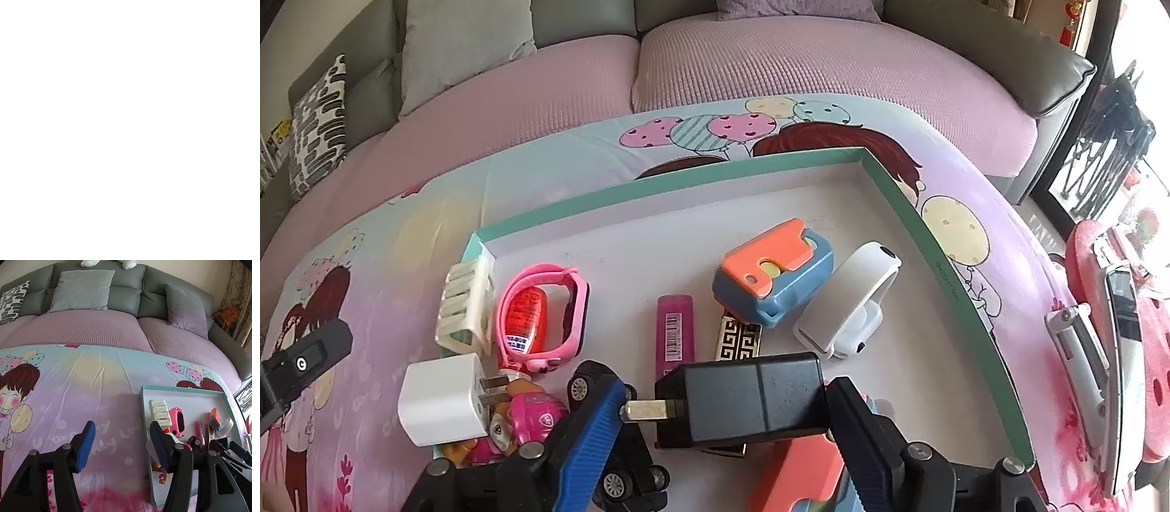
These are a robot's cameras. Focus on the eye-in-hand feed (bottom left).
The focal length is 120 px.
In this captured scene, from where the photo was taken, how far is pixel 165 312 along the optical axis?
73.9cm

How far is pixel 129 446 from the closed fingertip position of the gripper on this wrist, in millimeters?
82

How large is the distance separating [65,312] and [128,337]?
0.431 meters

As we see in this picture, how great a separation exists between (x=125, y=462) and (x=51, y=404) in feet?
0.582

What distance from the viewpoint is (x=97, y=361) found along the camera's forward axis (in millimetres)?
298

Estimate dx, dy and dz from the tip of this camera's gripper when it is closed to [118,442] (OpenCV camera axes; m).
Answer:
(-0.008, 0.052, 0.058)

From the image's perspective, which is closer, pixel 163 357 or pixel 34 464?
pixel 34 464

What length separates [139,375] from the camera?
0.965ft

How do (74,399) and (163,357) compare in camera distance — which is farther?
(163,357)

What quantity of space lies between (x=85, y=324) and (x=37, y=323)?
309mm

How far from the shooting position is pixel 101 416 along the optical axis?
0.211m

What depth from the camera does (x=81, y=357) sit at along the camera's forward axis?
0.985ft

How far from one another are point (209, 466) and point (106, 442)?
165 mm

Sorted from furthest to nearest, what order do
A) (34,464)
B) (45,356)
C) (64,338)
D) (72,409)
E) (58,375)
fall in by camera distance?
(64,338) → (45,356) → (58,375) → (72,409) → (34,464)

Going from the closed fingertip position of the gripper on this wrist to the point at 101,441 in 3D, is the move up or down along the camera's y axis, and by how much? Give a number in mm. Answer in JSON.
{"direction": "down", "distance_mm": 50}

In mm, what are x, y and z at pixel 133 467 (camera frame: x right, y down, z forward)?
(13, 132, 161)

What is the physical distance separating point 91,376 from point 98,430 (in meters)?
0.127

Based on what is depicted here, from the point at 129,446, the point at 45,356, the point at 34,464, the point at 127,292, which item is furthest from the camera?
the point at 127,292

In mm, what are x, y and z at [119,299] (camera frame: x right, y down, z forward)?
(-41, -622, 689)

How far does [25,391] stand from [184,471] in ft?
0.986

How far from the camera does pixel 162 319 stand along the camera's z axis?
778 mm

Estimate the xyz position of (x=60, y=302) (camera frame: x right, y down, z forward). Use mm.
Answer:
(-403, -539, 524)

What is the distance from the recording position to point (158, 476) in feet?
0.505

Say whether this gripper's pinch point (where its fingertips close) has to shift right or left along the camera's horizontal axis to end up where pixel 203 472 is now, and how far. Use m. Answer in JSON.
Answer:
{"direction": "right", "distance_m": 0.059}

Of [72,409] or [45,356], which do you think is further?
[45,356]

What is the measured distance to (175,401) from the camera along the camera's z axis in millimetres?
261

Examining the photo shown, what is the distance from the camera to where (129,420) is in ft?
0.707
